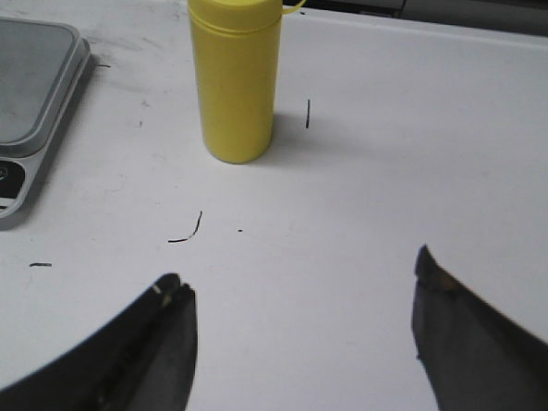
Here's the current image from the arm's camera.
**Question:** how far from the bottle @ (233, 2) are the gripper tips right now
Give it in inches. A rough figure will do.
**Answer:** 8 inches

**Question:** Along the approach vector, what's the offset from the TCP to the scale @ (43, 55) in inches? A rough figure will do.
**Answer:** 12 inches

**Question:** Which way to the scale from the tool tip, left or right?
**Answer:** Left

